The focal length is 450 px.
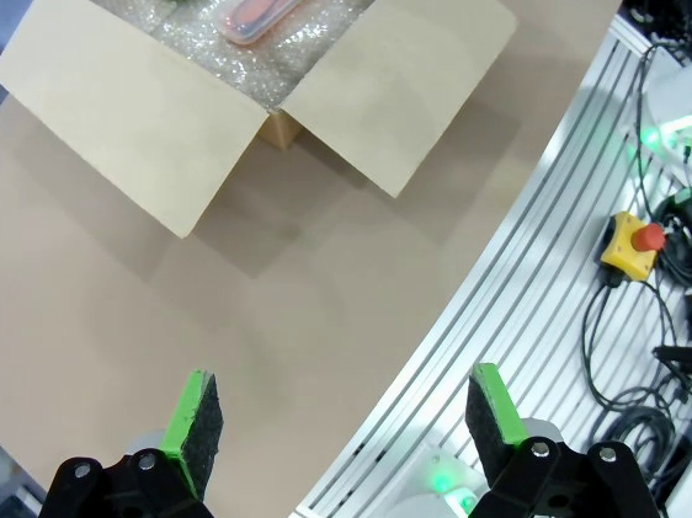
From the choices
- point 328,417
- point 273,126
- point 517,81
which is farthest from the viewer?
point 517,81

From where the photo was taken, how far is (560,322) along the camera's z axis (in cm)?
59.5

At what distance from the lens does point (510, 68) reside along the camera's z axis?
0.467m

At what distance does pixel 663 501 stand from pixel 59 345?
94.8cm

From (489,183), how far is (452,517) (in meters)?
0.422

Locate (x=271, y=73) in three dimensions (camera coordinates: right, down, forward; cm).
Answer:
(-7.8, -19.7, 44.2)

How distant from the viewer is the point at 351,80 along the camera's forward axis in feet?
1.133

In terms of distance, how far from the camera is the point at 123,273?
426mm

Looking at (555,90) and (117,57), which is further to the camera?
(555,90)

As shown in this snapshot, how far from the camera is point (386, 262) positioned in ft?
1.443

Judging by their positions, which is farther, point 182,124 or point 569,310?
point 569,310

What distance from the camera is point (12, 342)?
0.410 m

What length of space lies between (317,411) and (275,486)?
93 mm

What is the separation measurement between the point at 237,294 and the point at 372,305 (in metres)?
0.133

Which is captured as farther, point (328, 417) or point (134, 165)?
point (328, 417)

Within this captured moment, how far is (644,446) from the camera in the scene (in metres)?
0.578

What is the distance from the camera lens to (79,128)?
1.161 feet

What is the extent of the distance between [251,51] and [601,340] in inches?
24.46

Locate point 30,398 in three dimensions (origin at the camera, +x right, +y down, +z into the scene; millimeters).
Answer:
(-361, 161, 405)

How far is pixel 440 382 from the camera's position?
22.53 inches

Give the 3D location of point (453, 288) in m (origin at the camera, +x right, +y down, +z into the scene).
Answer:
(0.108, 0.030, 0.440)

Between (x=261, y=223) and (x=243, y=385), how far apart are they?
0.533 ft

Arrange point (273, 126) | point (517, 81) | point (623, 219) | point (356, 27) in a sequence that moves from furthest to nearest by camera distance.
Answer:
point (623, 219)
point (517, 81)
point (273, 126)
point (356, 27)
